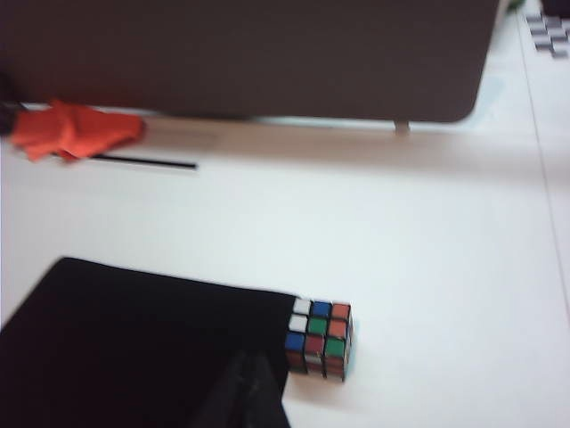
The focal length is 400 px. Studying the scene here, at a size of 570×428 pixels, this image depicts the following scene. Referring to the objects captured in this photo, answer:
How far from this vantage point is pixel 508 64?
78.5 centimetres

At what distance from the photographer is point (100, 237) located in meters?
0.59

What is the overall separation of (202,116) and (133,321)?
44.4 cm

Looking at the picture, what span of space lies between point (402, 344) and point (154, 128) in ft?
1.97

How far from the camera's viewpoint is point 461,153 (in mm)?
618

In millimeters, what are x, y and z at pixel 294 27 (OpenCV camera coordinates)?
(6, -262, 575)

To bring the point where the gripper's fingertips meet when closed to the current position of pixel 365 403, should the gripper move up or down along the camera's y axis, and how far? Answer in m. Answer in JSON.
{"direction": "down", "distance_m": 0.144}

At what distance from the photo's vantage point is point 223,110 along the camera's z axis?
0.73 meters

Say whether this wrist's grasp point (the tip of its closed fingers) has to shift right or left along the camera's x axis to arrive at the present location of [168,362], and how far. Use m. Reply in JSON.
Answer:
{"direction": "left", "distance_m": 0.122}

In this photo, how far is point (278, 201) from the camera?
1.957 feet

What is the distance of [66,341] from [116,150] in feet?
1.26

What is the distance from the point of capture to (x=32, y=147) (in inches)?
30.43

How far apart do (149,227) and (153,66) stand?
293 millimetres

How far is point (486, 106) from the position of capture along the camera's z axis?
697 mm

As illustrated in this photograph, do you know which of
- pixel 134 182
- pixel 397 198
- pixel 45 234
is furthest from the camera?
pixel 134 182

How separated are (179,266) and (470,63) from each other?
475 mm

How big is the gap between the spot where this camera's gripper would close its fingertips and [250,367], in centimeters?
35.1

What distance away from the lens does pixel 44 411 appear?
418mm

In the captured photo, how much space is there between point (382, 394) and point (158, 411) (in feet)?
0.72

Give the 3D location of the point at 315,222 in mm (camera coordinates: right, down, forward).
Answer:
(35, 13, 557)

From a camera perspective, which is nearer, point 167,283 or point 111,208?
point 167,283

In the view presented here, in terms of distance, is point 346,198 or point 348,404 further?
point 346,198

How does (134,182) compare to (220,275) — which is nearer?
(220,275)

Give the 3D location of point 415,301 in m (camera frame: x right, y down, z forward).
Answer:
(0.140, 0.099, 0.453)

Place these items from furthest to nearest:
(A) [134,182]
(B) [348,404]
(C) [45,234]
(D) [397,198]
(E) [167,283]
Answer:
(A) [134,182], (C) [45,234], (D) [397,198], (E) [167,283], (B) [348,404]

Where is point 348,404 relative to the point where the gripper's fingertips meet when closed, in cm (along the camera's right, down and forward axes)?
(6.5, 14.5, 29.2)

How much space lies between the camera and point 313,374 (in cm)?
40.5
